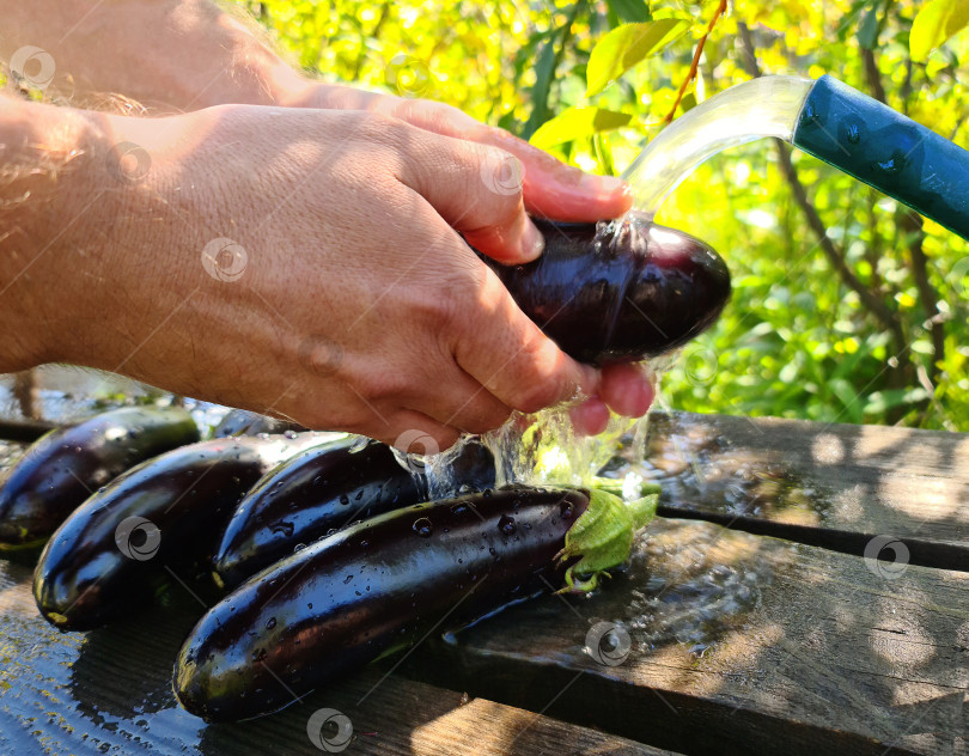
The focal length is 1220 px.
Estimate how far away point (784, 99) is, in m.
0.386
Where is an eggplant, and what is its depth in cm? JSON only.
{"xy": [392, 591], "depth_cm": 38.0}
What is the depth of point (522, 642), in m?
0.390
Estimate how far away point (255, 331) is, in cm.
37.0
